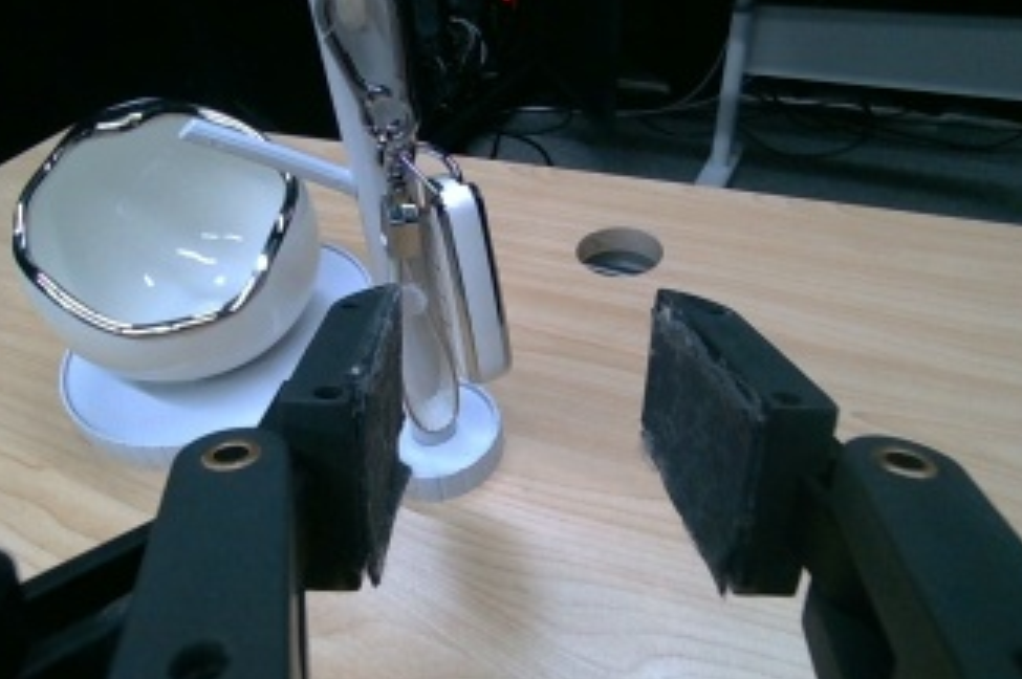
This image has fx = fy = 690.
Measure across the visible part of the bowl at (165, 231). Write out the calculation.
Real size ≈ 13.2 cm
Opposite edges: (72, 128), (256, 355)
Apparent size = √((256 − 72)² + (355 − 128)²) = 292 px
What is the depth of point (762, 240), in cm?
39.5
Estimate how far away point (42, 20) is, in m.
1.137
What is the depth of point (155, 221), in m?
0.355
